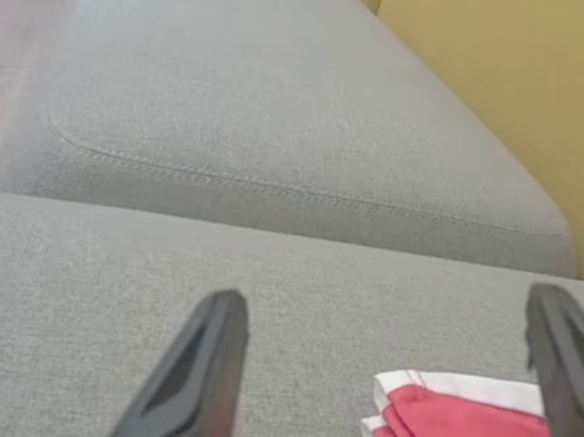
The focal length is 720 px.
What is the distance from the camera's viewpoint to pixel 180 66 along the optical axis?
0.739 m

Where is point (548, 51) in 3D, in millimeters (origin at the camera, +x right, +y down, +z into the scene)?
(340, -223, 927)

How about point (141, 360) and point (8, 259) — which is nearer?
point (141, 360)

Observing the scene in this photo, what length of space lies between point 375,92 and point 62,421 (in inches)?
24.79

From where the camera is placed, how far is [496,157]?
0.817 meters

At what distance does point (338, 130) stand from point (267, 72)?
0.396 ft

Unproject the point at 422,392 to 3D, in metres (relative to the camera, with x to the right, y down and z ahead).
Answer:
(0.050, 0.067, 0.267)

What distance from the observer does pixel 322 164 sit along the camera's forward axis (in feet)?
2.156

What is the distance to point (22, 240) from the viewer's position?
0.384 meters

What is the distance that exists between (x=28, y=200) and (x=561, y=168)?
2.075 ft

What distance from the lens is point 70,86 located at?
676 millimetres

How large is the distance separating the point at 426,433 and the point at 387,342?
122 mm

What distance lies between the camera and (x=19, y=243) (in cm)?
38.0

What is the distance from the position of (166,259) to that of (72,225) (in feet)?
0.193

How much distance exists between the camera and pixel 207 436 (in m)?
0.083

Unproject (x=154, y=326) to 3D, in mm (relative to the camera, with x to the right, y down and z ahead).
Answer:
(-62, 50, 335)

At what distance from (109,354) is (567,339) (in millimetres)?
252

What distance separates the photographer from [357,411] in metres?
0.311

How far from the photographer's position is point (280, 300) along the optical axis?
1.265 ft
